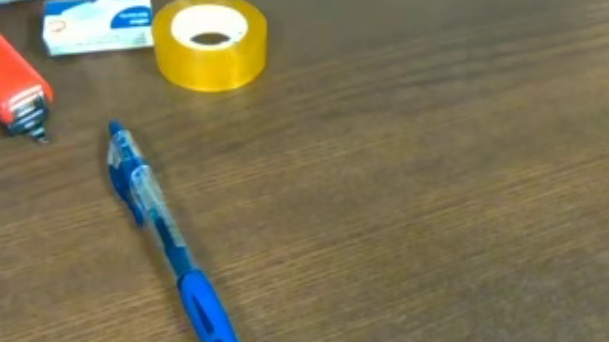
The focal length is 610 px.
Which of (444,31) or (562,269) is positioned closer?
(562,269)

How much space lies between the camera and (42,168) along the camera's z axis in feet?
0.88

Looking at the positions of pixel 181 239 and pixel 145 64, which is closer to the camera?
pixel 181 239

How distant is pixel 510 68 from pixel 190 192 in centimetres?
18.4

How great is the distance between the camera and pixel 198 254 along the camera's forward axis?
0.806 ft

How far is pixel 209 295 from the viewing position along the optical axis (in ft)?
0.73

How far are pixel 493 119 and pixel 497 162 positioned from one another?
0.094 ft

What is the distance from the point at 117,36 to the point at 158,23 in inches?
0.88

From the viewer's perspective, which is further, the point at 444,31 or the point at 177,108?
the point at 444,31

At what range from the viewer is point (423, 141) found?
0.29 m

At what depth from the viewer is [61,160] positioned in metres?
0.27

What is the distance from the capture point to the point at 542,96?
1.029 feet

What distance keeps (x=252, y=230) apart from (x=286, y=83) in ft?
0.29

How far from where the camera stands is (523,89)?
1.037 feet

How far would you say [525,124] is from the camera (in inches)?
11.81

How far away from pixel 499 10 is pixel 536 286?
0.19m

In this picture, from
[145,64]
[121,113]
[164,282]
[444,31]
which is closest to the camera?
[164,282]

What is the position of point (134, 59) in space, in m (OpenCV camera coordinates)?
(-0.085, -0.056, 0.315)

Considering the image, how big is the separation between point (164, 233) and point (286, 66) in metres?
0.12

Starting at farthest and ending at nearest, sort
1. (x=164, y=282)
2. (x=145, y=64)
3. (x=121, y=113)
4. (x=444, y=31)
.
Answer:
(x=444, y=31)
(x=145, y=64)
(x=121, y=113)
(x=164, y=282)

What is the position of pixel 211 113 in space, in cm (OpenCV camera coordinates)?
(-4.4, -2.7, 29.4)

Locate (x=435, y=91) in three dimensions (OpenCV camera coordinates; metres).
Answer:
(0.068, -0.041, 0.312)

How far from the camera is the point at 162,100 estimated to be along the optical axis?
0.978ft
